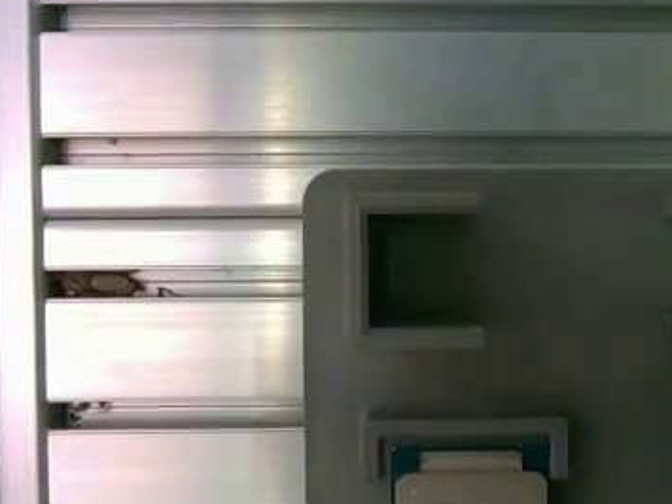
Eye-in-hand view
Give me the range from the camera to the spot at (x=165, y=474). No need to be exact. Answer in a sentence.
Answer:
It's about 231 millimeters away.
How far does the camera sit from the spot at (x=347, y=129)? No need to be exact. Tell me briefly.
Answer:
225 millimeters from the camera.
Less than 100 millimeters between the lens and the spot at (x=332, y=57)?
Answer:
No.
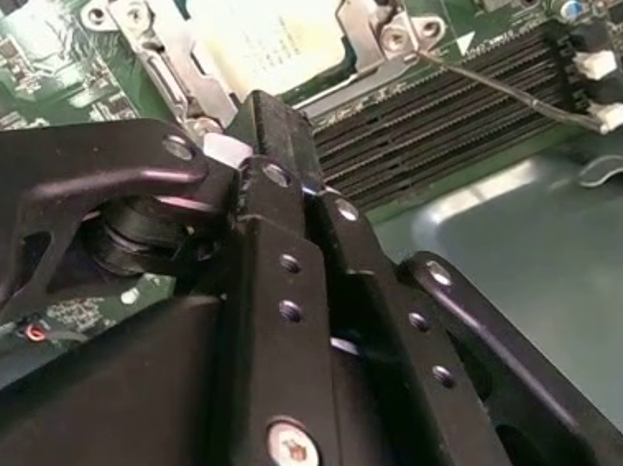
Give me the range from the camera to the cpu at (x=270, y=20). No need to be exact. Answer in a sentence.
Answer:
It's about 202 millimeters away.
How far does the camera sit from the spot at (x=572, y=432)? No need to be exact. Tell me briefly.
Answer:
100 millimeters from the camera.
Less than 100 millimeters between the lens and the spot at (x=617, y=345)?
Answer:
No.
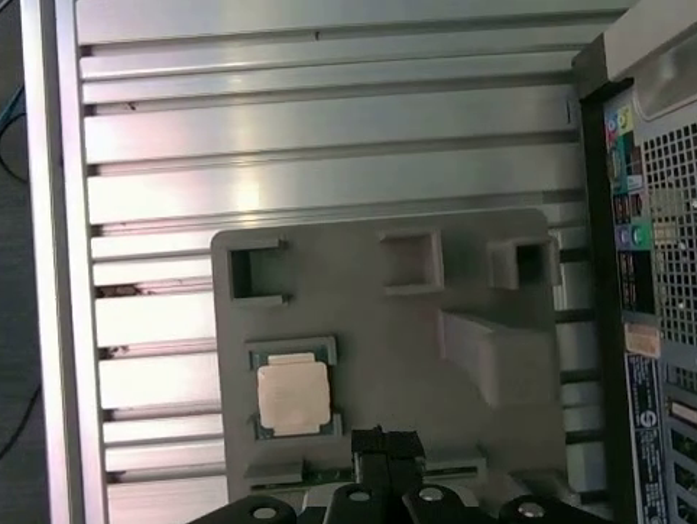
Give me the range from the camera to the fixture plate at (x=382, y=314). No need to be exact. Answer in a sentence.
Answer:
It's about 367 millimeters away.
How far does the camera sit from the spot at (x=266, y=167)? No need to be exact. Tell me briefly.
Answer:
371 millimeters from the camera.
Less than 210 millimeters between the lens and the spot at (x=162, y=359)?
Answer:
No.
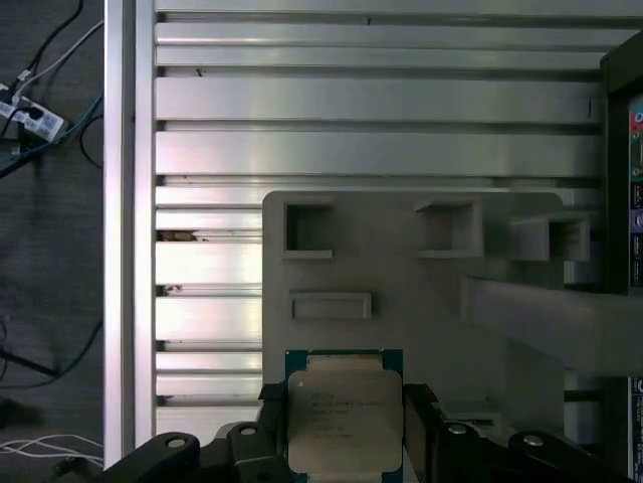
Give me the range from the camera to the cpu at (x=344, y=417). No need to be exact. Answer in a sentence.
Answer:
It's about 141 millimeters away.
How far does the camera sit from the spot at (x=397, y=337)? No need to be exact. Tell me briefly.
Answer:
282 millimeters from the camera.
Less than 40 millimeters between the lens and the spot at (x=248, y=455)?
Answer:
No.
